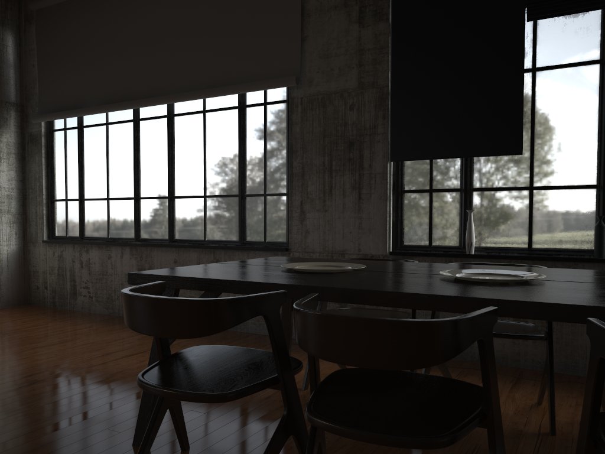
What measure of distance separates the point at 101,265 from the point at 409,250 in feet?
14.3

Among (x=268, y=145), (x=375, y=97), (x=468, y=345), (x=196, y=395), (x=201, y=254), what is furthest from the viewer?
(x=201, y=254)

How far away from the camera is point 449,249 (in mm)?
4998

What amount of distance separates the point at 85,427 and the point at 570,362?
3.83m

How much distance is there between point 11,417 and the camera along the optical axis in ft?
11.4

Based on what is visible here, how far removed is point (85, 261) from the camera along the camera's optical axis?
7.42 metres

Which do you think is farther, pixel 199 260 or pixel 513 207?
pixel 199 260

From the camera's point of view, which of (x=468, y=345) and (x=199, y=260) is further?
(x=199, y=260)

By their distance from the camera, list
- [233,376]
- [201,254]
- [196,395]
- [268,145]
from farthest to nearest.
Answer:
[201,254] → [268,145] → [233,376] → [196,395]

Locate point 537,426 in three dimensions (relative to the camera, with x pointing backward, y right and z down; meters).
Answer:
(-3.33, 1.49, 1.16)

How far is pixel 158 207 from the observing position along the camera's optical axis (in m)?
6.84

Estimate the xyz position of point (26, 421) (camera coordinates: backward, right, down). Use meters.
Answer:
(-3.38, -1.78, 1.15)

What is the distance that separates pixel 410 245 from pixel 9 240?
6.03m

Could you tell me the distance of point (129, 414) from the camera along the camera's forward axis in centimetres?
351

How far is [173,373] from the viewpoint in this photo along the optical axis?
2.47m

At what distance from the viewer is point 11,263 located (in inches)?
308

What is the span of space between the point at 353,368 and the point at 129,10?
6107 millimetres

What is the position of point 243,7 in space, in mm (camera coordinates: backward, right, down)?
(-5904, -663, -2665)

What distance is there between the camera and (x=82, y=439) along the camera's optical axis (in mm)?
3110

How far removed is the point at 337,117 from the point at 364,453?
3512 mm

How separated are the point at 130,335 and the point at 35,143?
12.5 ft

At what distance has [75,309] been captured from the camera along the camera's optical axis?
7.56 meters

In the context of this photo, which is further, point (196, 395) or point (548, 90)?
point (548, 90)
